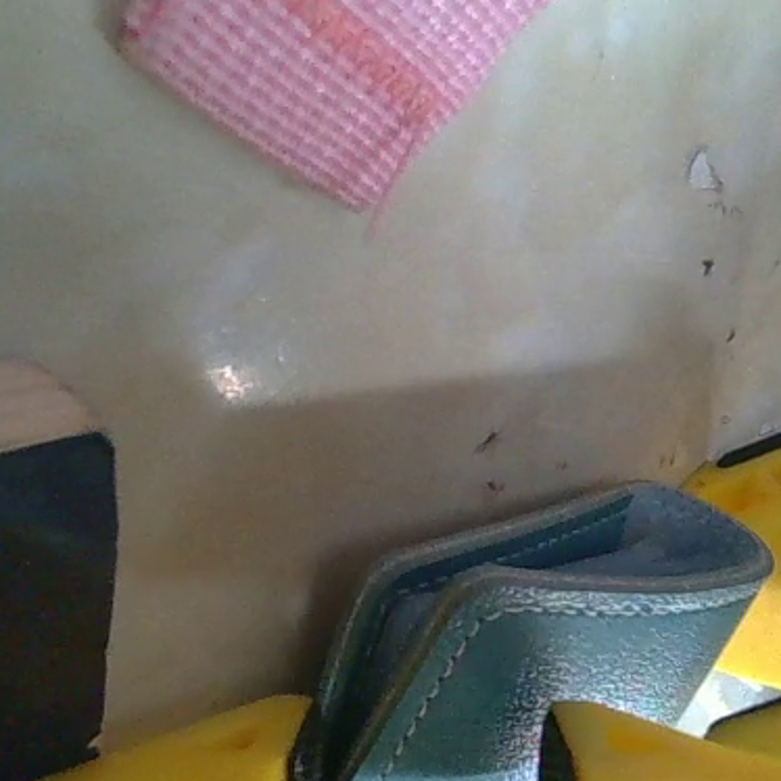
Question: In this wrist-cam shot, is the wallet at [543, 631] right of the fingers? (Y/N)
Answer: Y

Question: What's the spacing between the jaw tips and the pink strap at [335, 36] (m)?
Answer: The gap is 0.073 m.

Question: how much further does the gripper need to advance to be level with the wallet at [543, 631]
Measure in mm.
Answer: Roughly 7 mm.

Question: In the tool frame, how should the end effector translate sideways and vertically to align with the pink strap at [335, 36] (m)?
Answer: Move the gripper 0.008 m to the left and 0.072 m up.

